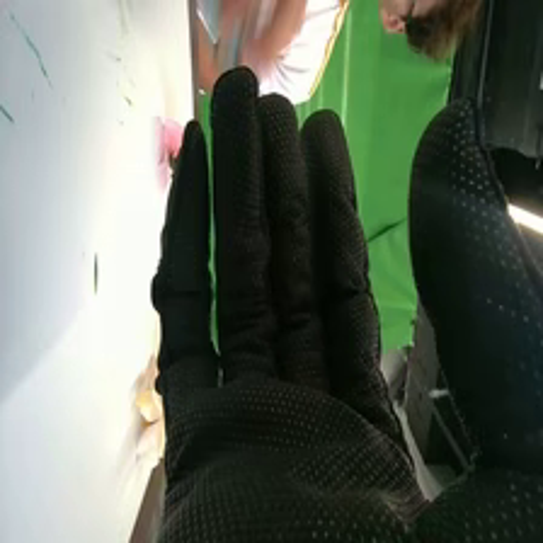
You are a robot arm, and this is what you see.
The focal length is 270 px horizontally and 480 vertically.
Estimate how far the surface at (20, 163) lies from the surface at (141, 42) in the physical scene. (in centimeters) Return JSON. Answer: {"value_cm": 15.5}
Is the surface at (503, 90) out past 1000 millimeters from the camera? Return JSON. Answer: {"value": true}
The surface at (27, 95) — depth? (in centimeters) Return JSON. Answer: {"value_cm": 14.0}
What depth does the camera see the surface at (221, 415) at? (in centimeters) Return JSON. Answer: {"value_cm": 7.8}
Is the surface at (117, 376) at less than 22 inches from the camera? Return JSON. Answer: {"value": true}
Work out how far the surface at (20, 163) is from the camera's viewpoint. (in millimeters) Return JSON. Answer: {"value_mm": 136}
